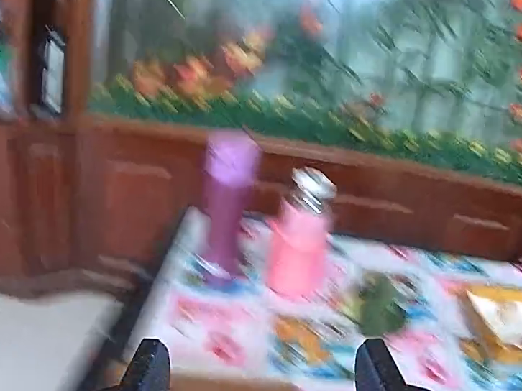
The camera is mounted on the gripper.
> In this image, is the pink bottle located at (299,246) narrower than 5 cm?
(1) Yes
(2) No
(2)
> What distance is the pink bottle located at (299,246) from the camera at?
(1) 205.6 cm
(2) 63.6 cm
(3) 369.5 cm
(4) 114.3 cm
(2)
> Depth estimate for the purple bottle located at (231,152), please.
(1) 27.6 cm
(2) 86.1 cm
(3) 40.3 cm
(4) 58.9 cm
(4)
